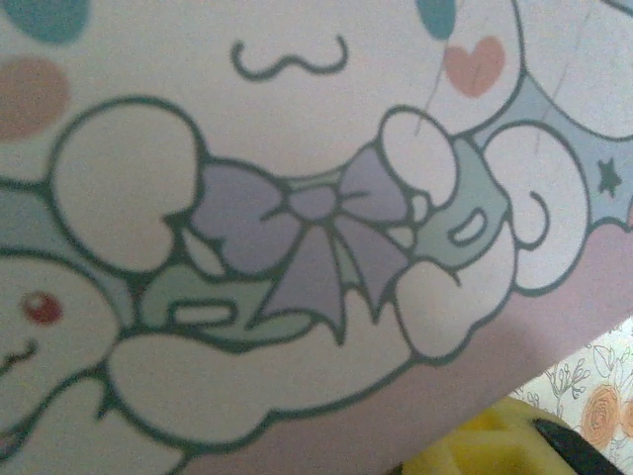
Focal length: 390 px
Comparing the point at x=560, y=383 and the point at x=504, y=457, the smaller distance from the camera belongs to the point at x=504, y=457.
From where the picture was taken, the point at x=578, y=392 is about 20 centimetres away.
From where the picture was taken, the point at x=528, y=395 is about 18 centimetres away.
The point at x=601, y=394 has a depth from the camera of 21 centimetres.
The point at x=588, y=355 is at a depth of 20 centimetres.
